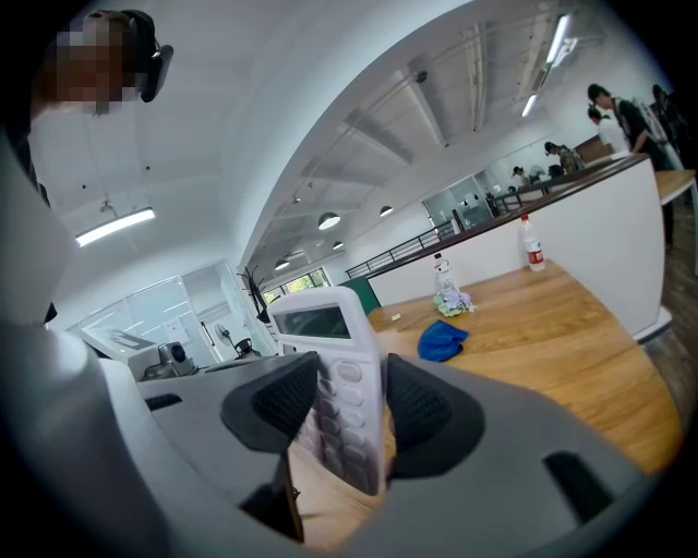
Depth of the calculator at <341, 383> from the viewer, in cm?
8.9 cm or so.
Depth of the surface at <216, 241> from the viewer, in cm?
279.4 cm or so.
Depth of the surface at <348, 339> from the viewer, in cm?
8.9 cm or so.
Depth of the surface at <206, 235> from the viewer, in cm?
263.9 cm or so.
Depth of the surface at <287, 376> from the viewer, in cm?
7.0 cm or so.
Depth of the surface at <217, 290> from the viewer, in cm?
375.8 cm or so.
